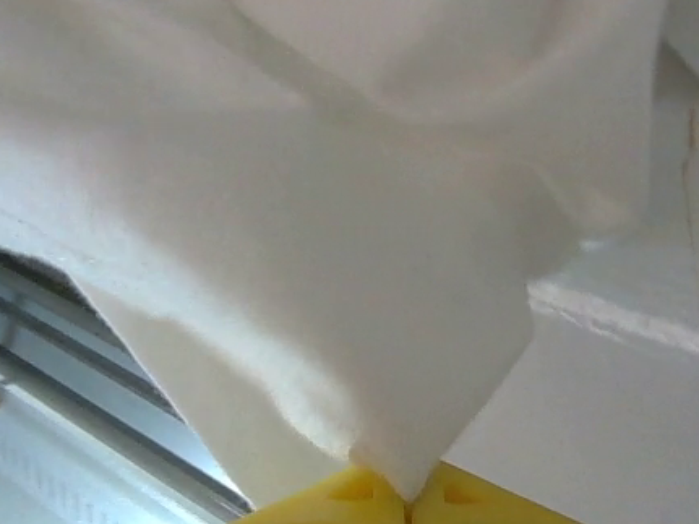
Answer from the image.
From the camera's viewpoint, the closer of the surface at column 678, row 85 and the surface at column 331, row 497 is the surface at column 331, row 497.
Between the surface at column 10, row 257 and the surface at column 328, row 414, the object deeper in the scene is the surface at column 10, row 257.
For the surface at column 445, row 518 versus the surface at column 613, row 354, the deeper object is the surface at column 613, row 354.
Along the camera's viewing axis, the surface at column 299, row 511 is 75 mm out.
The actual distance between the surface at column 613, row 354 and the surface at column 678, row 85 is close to 66 mm.
